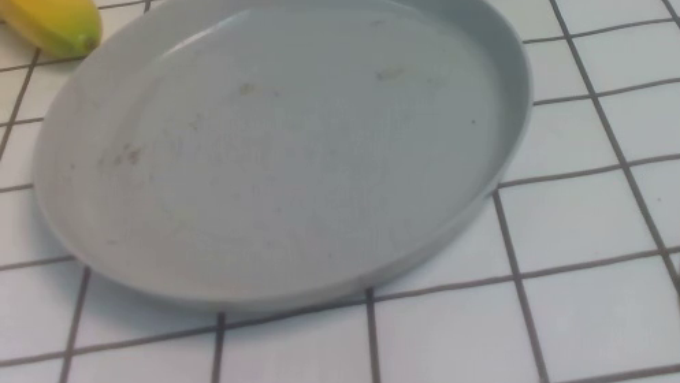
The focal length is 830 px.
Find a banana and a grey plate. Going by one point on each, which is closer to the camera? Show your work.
Banana: pixel (47, 6), depth ≈ 37.7 cm
Grey plate: pixel (296, 129), depth ≈ 33.9 cm
Depths: 33.9 < 37.7
Closer: grey plate
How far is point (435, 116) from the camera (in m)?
0.336
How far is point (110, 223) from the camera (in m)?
0.310
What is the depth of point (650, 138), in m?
0.322
